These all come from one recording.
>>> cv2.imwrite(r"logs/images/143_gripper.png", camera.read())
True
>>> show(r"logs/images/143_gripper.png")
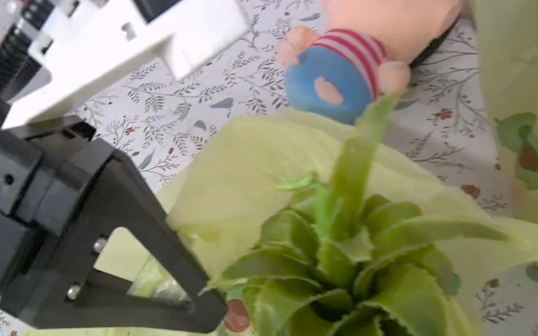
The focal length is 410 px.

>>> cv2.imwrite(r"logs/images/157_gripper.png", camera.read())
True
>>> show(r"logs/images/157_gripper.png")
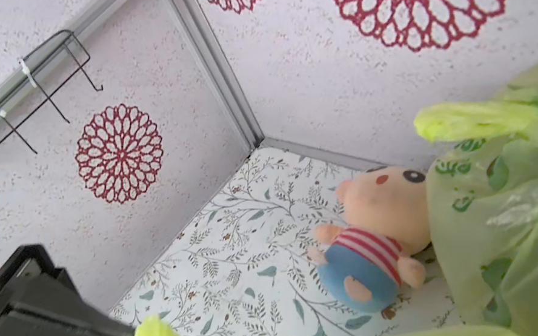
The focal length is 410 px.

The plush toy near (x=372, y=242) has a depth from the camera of 48.4 cm.
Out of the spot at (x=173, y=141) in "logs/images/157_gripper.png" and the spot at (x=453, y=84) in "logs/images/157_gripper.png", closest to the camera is the spot at (x=453, y=84) in "logs/images/157_gripper.png".
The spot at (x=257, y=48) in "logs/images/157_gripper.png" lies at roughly 70.9 cm from the camera.
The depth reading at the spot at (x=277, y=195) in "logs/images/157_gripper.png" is 71.9 cm.
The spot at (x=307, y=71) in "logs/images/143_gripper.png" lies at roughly 41.1 cm from the camera.
